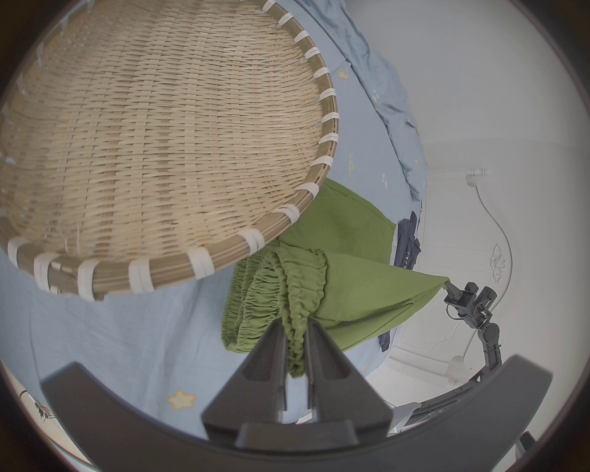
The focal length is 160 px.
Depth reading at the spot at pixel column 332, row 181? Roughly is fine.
about 228 millimeters

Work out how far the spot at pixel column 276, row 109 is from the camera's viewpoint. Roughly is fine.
about 140 millimeters

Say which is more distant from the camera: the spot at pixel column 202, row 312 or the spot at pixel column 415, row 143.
the spot at pixel column 415, row 143

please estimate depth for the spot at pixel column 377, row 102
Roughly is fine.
about 363 millimeters

